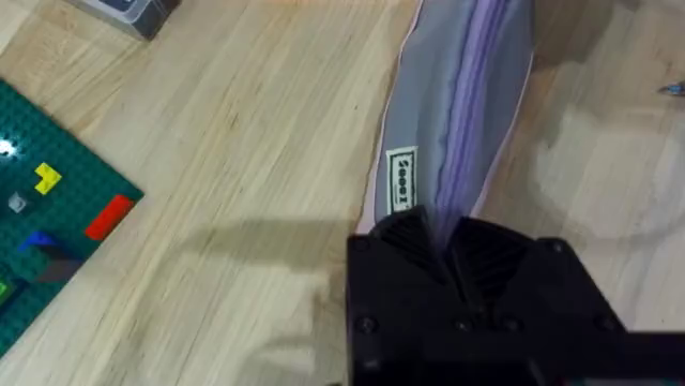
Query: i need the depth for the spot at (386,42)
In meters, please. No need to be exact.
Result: It's roughly 0.29 meters from the lens.
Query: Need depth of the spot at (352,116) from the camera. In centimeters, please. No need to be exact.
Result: Looks like 28 centimeters.
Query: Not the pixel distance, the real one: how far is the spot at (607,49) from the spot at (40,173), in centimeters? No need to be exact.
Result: About 42 centimeters.
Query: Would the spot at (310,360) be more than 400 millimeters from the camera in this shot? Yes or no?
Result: no
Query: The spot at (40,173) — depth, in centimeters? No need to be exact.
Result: Looks like 26 centimeters.
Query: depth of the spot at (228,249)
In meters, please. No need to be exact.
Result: Roughly 0.26 meters from the viewpoint.
